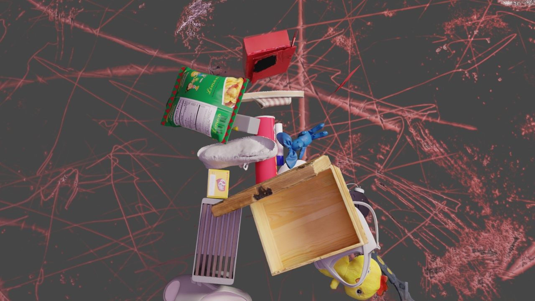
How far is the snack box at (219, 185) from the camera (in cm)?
114.7
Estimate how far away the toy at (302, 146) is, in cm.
119.9
